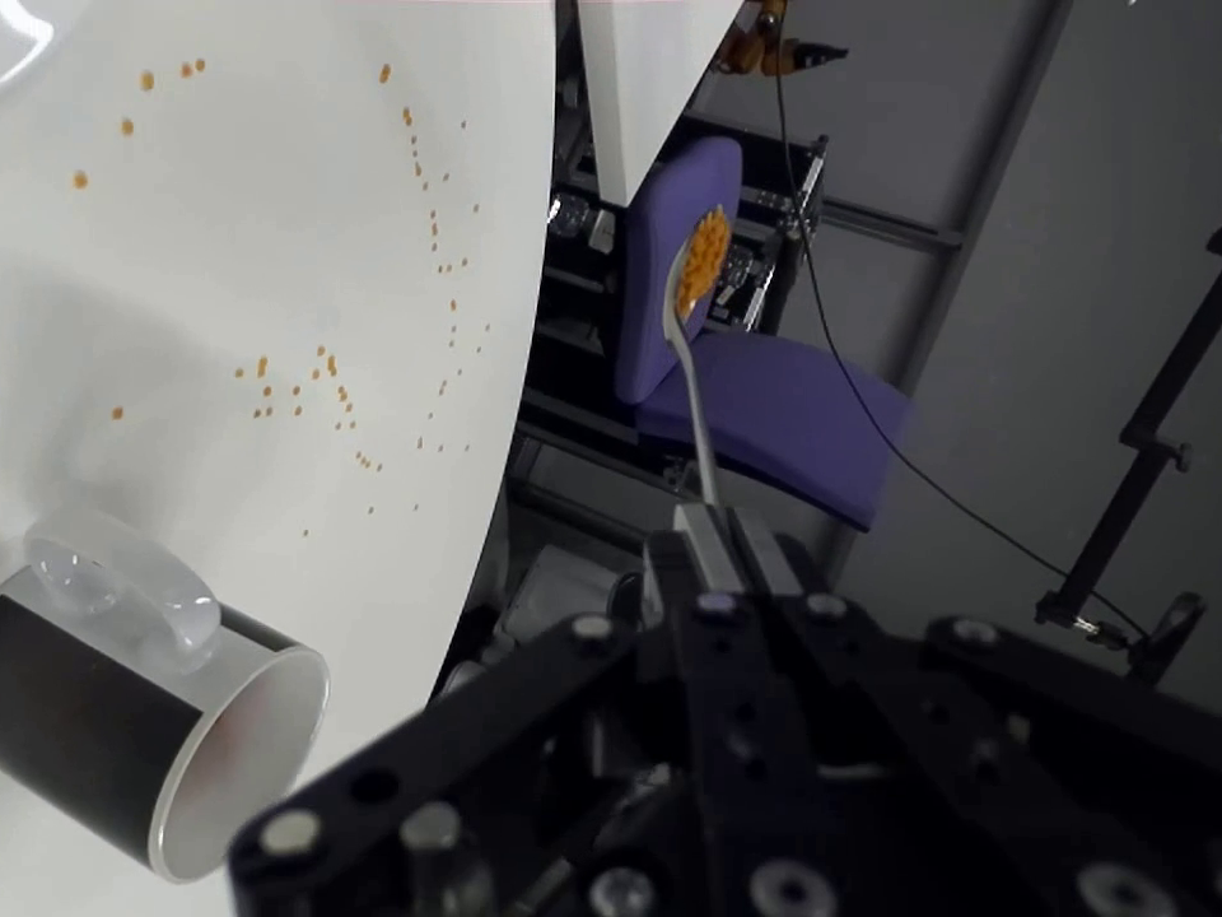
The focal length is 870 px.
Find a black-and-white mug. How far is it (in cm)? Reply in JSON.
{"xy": [129, 696], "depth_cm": 28.2}
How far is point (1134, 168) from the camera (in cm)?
274.7
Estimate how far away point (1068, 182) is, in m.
2.800
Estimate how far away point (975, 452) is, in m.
2.962
